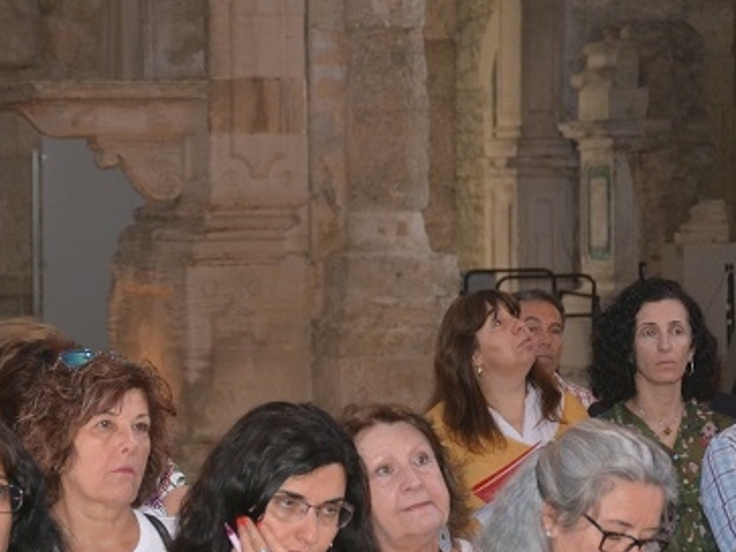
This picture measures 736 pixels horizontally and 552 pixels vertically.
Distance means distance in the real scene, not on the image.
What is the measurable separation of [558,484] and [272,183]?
8662mm

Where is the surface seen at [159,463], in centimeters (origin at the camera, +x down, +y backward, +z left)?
(44, -581, 49)

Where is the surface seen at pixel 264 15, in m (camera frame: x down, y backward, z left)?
(-1.38, -13.11, 0.55)

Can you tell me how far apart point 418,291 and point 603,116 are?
5.93 metres

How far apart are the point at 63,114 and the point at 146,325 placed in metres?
1.32

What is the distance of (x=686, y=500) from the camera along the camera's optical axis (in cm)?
675

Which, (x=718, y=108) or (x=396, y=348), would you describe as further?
(x=718, y=108)

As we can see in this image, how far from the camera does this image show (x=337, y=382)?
12.7 meters

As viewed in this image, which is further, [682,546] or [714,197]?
[714,197]

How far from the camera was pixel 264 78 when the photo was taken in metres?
13.1

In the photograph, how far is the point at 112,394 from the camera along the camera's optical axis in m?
5.45

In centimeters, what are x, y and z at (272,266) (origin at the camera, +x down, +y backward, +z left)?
(-5, -1304, 50)

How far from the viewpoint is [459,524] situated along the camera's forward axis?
5.59m

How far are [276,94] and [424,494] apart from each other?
8.00 meters

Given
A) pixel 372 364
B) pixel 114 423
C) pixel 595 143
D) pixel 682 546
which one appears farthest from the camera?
pixel 595 143

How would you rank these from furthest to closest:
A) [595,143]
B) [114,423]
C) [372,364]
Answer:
[595,143]
[372,364]
[114,423]

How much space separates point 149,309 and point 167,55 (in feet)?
5.90

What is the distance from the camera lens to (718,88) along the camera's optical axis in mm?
19097

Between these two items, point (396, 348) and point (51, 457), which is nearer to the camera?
point (51, 457)

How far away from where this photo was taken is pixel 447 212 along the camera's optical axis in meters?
19.7

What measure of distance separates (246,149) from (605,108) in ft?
19.1

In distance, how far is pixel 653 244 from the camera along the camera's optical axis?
18.4 metres

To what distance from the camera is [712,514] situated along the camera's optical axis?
19.3ft
